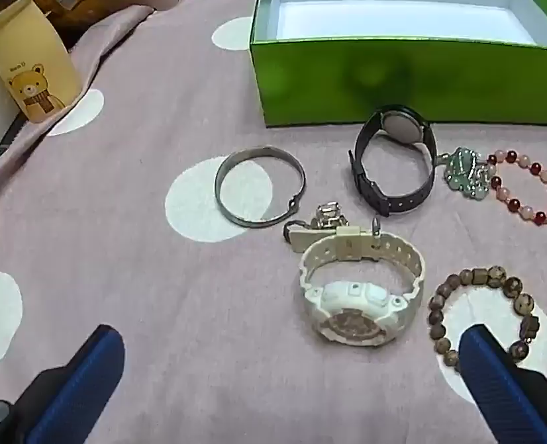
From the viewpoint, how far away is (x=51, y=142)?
1.059 ft

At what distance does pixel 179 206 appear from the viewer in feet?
0.87

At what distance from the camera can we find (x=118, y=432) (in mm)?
186

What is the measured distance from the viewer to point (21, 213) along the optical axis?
0.28 metres

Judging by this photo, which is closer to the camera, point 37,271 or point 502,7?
point 37,271

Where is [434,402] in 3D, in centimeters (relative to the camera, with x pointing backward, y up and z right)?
(-17.8, -9.1, 7.9)

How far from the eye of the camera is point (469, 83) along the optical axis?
24.4 centimetres

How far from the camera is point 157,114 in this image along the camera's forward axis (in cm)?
32.3

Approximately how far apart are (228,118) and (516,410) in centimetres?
28.2

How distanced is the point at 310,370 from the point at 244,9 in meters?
0.38

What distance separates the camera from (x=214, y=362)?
8.05 inches

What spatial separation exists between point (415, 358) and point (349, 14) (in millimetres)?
338

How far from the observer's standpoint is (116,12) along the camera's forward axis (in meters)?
0.43

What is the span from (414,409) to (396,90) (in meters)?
0.20

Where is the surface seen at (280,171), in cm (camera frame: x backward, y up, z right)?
(-27.1, 3.4, 0.5)

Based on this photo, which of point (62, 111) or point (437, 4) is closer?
point (62, 111)

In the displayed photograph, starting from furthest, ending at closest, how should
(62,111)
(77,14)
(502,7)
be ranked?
1. (77,14)
2. (502,7)
3. (62,111)

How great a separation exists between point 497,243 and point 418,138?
88mm

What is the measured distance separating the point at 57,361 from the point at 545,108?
1.250 feet

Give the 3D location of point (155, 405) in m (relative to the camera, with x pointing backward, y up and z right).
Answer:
(-0.194, -0.097, -0.063)

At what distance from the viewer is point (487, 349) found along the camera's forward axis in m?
0.09

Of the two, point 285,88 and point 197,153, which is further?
point 197,153

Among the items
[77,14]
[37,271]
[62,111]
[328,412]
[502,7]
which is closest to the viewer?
[328,412]
